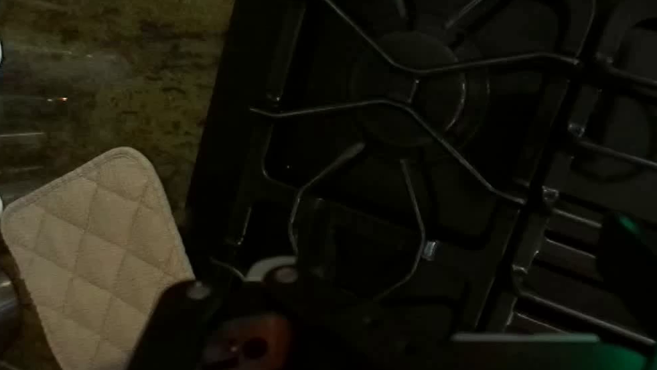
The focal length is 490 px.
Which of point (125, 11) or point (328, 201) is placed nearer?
point (328, 201)

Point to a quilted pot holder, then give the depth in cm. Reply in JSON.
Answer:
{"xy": [100, 256], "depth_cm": 48.8}

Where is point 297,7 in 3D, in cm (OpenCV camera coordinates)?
(-2.5, -14.3, 39.8)

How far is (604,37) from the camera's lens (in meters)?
0.333

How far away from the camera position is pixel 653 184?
0.343 m

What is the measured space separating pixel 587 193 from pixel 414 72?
0.163 meters

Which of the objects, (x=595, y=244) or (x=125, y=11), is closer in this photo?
(x=595, y=244)

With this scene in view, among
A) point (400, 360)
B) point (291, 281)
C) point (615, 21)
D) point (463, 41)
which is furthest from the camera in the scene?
point (463, 41)

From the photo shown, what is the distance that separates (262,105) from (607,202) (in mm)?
286

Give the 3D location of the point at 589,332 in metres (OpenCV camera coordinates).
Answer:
(0.201, 0.114, 0.365)

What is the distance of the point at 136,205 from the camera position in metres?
0.469

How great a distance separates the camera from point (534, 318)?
1.229ft

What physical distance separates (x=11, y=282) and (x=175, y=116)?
0.880 ft

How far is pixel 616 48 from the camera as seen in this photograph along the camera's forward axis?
33.2 cm

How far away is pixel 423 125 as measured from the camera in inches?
15.32

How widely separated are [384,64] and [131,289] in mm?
314

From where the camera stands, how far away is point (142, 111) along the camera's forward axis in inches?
18.91

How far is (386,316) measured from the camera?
0.094m
